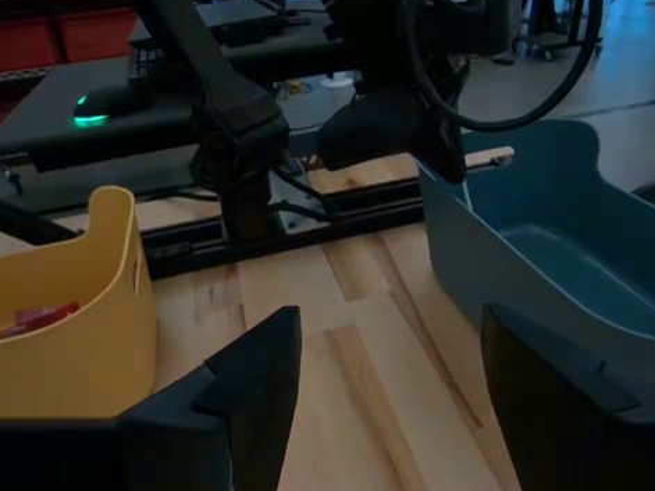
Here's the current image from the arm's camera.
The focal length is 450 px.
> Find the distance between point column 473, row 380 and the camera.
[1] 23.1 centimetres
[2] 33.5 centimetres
[2]
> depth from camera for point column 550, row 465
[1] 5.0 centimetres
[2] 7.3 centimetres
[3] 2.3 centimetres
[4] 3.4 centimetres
[2]
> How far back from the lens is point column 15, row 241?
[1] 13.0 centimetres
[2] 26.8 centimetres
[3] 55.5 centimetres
[3]
